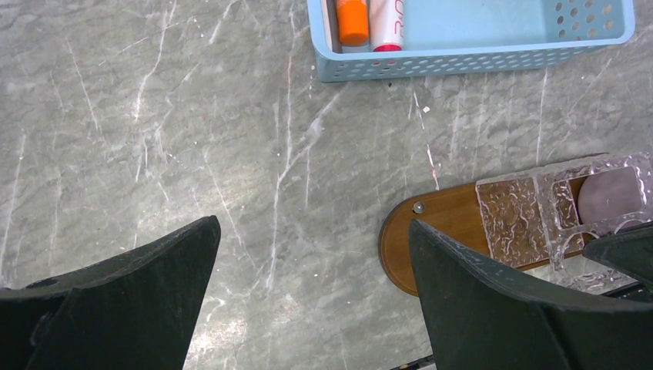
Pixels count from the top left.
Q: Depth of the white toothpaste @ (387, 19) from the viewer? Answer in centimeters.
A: Around 31.5 centimeters.
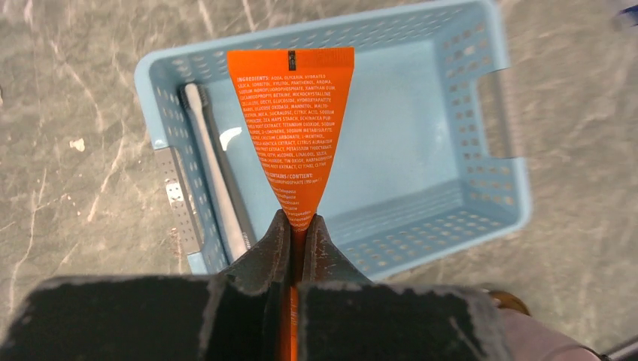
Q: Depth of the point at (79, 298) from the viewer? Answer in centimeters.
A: Around 3.3 centimeters.
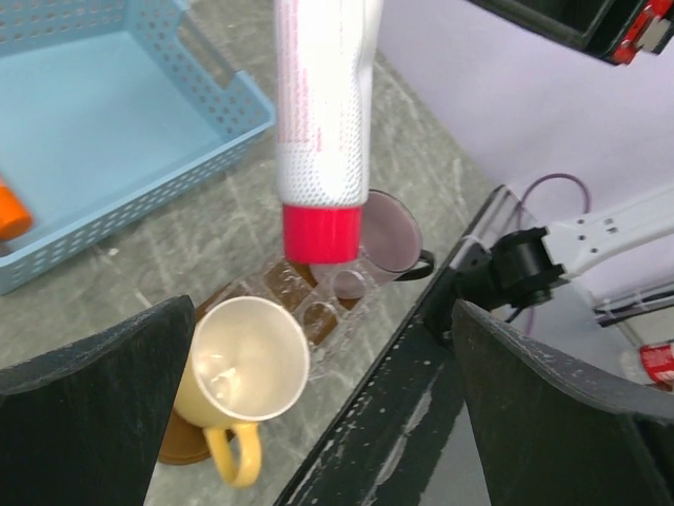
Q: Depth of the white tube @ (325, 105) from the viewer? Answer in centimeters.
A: Around 13.7 centimeters.
